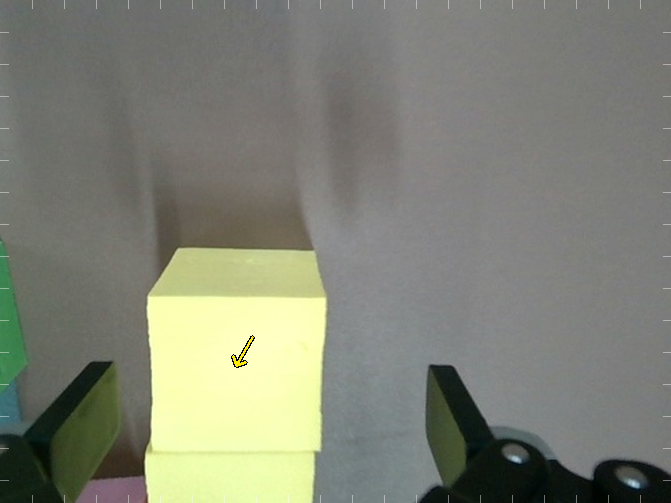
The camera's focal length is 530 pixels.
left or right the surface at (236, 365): left
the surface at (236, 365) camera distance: 0.163 m
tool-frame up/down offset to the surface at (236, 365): up 0.009 m
